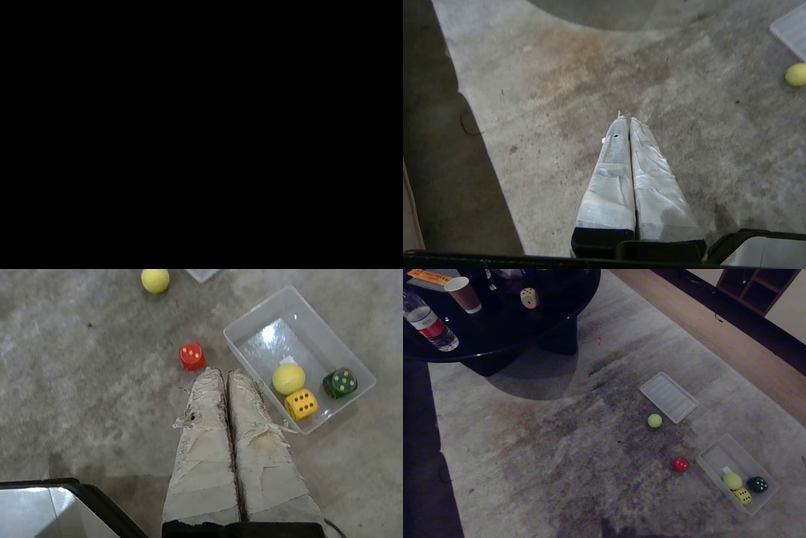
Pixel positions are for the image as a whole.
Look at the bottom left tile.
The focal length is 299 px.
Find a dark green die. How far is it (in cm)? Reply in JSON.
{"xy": [339, 383], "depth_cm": 58.5}
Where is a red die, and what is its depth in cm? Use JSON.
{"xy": [191, 356], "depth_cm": 62.6}
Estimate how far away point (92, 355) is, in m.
0.709
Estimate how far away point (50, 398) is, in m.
0.696
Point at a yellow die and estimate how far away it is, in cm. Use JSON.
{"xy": [300, 404], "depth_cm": 58.0}
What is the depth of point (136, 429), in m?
0.660
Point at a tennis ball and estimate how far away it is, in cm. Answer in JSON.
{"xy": [288, 379], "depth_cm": 58.7}
